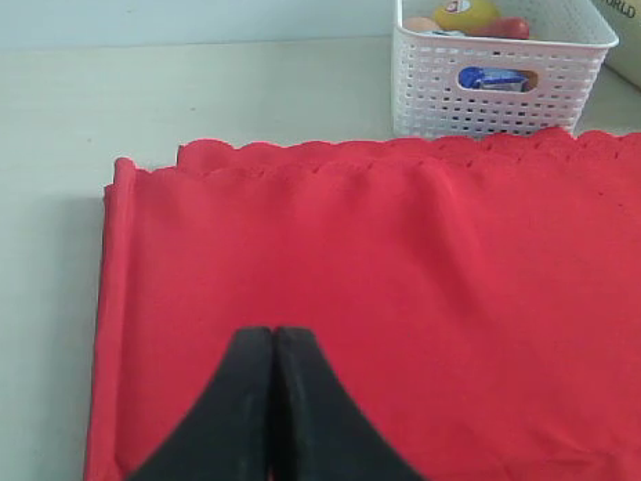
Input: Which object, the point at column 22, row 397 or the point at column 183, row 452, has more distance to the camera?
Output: The point at column 22, row 397.
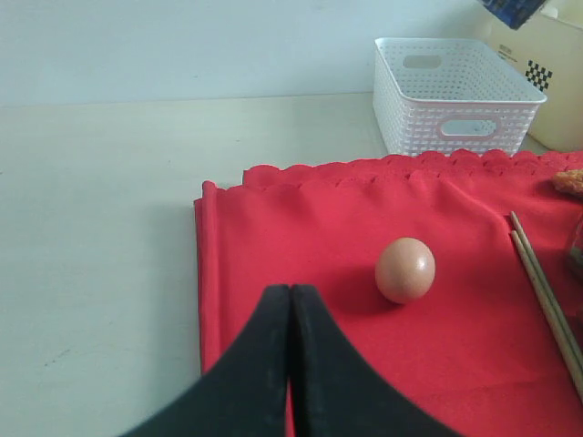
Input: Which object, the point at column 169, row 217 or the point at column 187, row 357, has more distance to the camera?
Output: The point at column 169, row 217.
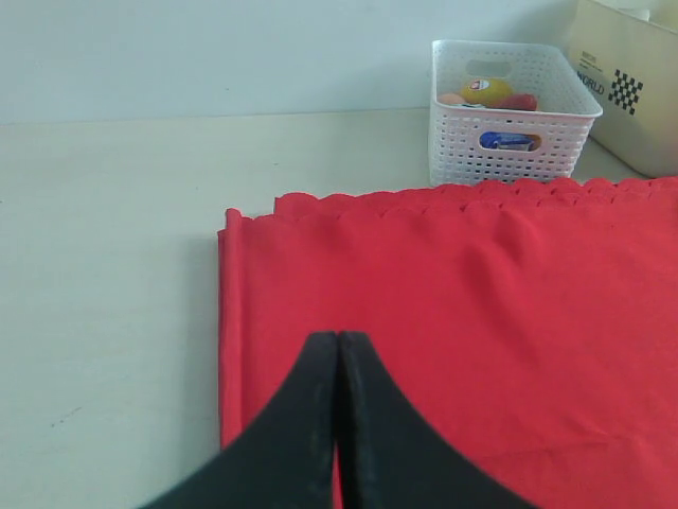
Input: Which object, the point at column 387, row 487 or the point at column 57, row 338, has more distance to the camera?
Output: The point at column 57, row 338.
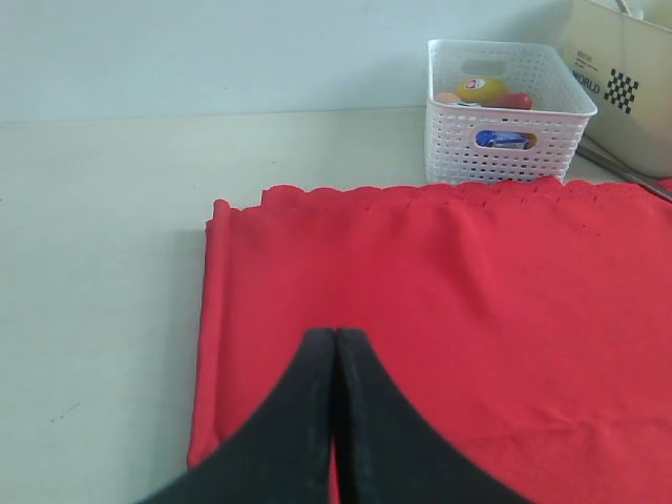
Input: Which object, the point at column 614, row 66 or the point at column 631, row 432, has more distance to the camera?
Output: The point at column 614, row 66.
